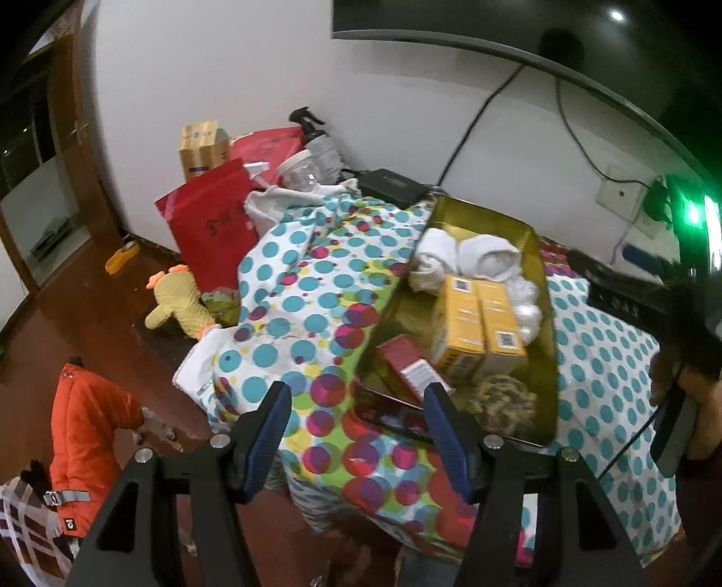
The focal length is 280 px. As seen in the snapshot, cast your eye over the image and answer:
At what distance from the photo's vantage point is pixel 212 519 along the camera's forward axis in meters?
0.043

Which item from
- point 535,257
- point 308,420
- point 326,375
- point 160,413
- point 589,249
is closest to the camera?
point 308,420

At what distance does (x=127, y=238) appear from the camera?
1374 mm

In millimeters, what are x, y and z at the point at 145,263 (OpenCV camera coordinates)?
(-1250, -285, 1282)

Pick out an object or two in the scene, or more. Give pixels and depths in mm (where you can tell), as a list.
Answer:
- clear jar [302,171]
- dark patterned cloth [505,398]: 164 mm
- red box [406,361]: 203 mm
- polka-dot cloth [307,316]: 276 mm
- cardboard box [203,149]: 354 mm
- orange jacket [90,428]

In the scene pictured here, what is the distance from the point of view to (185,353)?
1.290ft

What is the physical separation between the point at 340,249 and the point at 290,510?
682 millimetres

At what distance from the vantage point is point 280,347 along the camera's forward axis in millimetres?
248

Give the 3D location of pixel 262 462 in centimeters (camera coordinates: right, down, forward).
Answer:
(-2.9, 4.7, 7.3)

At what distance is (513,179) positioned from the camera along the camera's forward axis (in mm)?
403

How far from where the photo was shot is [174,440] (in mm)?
683

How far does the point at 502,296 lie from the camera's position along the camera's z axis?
22.7cm

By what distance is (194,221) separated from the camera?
0.302 meters

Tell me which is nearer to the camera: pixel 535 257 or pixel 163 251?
pixel 535 257

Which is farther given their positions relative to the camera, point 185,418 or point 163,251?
point 163,251

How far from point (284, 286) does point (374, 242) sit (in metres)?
0.139

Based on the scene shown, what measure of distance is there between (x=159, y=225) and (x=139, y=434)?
103.3cm

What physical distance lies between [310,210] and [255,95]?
1.296 ft
